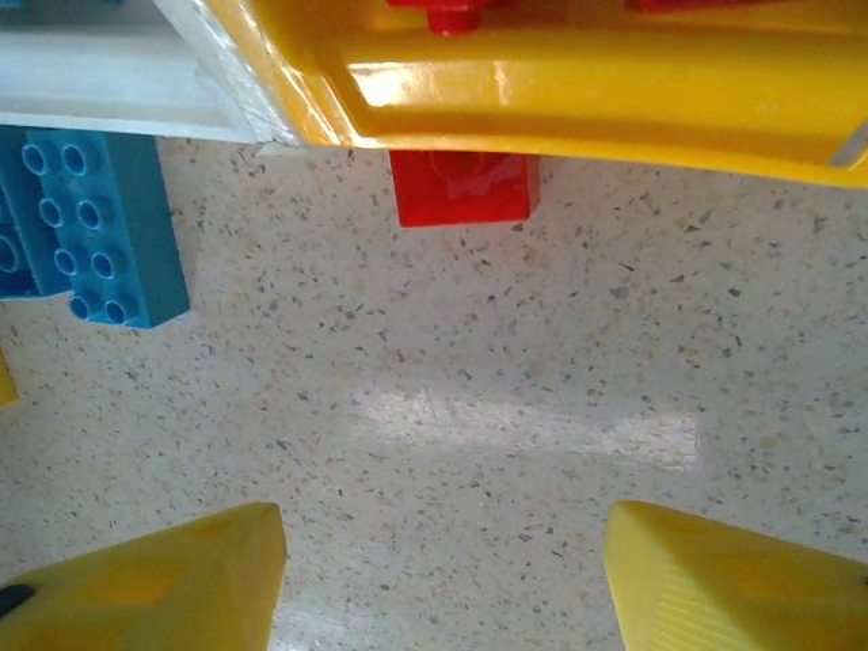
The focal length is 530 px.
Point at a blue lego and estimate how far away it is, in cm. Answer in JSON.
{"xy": [103, 204], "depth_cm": 16.0}
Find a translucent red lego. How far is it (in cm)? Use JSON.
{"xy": [444, 189], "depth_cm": 12.4}
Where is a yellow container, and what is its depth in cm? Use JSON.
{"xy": [754, 88], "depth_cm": 8.1}
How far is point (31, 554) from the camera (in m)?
0.307
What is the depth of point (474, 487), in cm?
18.4
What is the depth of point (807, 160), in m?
0.085
